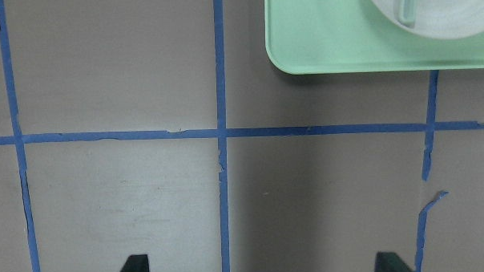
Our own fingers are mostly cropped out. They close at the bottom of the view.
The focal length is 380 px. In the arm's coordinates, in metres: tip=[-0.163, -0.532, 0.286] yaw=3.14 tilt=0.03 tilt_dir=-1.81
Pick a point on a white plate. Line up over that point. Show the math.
White plate: at (449, 9)
Going straight down, the gripper lands at: (247, 161)
Error right in the image ≈ 0.221 m
Error up in the image ≈ 0.165 m
Image right, in the arm's axes = (cos(yaw), sin(yaw)) = (cos(3.14), sin(3.14)) = (-1.000, 0.002)
Image up, in the arm's axes = (-sin(yaw), cos(yaw)) = (-0.002, -1.000)
Move = error right · image right + error up · image up = 0.221 · (-1.000, 0.002) + 0.165 · (-0.002, -1.000) = (-0.221, -0.165) m
New position = tip + move = (-0.163, -0.532) + (-0.221, -0.165) = (-0.384, -0.697) m
Distance to move = √((-0.221)² + (-0.165)²) = 0.276 m
Lined up to begin with (within 0.02 m)? 0.276 ≥ 0.02, so no
